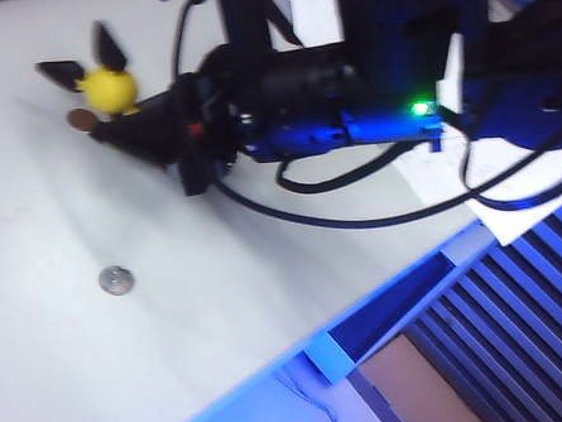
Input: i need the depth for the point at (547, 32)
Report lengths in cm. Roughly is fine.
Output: 26cm
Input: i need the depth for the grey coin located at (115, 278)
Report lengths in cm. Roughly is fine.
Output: 31cm
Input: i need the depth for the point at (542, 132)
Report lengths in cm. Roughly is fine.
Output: 27cm
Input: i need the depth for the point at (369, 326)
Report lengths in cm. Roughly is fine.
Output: 101cm
